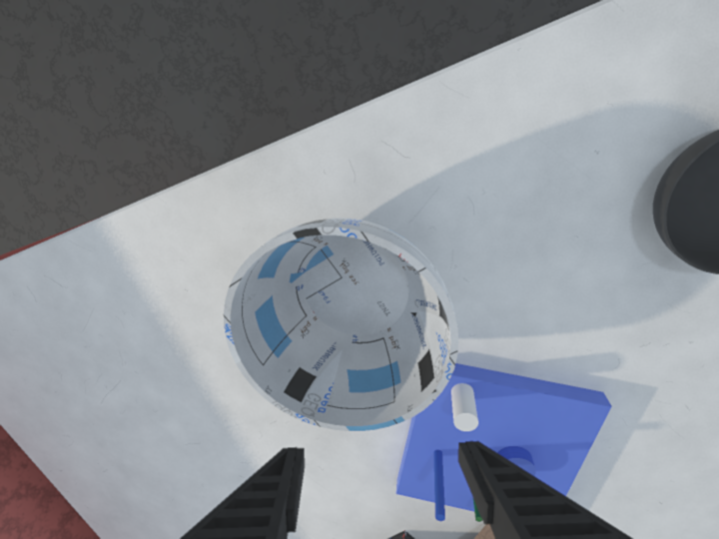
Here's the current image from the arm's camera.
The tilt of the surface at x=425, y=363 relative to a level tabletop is 75 deg.
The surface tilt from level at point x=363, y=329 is 1 deg.
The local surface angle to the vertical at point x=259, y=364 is 6 deg.
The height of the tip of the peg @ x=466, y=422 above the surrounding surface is 30 millimeters.
